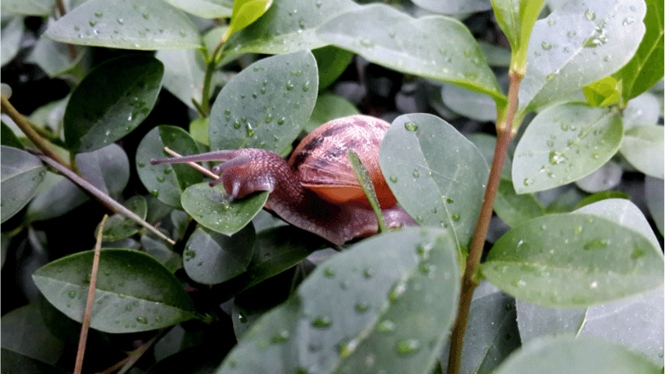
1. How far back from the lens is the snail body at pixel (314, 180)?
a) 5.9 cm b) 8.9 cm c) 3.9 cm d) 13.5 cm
d) 13.5 cm
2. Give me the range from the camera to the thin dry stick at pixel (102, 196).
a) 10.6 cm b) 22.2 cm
a) 10.6 cm
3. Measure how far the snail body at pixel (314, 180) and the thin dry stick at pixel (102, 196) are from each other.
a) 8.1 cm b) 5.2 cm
b) 5.2 cm
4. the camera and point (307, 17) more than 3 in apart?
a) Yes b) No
a) Yes
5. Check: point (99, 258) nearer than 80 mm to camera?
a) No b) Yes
a) No
